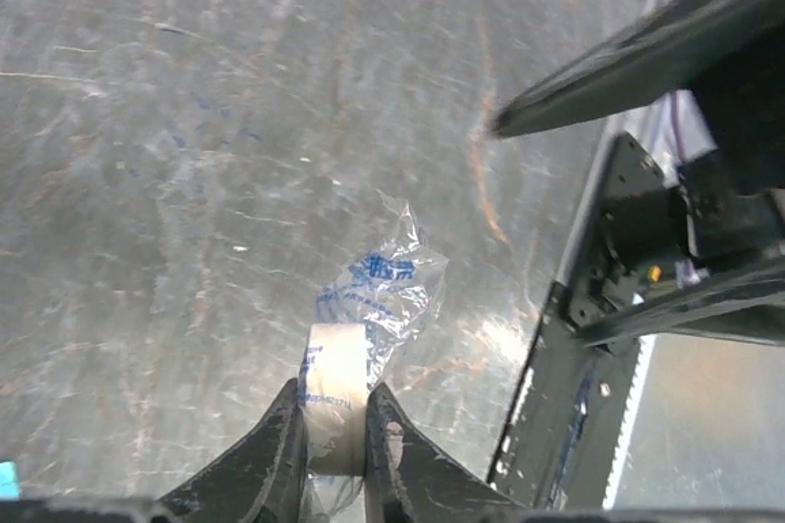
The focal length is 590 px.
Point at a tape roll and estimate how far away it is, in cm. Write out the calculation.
Position in the image: (332, 375)
Endpoints: (334, 325), (334, 474)
Apparent size = 474 - 325 = 149 px
True size ~ 3.2 cm
Distance from the camera = focal length * true size / apparent size = 590 * 3.2 / 149 = 12.7 cm
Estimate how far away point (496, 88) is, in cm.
45.4
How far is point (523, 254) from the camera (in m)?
0.448
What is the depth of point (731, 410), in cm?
57.6
